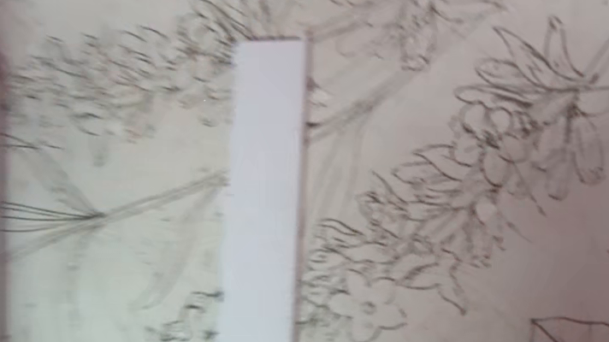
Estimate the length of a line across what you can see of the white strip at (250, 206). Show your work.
Physical size ≈ 2.6 cm
Edge pixels: (221, 205), (300, 209)
Size in the image = √((300 - 221)² + (209 - 205)²) = 79 px
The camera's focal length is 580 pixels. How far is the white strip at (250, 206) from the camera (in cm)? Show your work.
Depth = focal length × physical size / size in the image = 580 × 2.6 / 79 = 19.1 cm
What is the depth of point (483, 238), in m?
0.163
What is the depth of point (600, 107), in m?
0.159
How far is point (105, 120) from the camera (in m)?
0.201
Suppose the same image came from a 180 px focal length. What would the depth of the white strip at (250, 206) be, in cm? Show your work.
Depth = focal length × physical size / size in the image = 180 × 2.6 / 79 = 5.9 cm
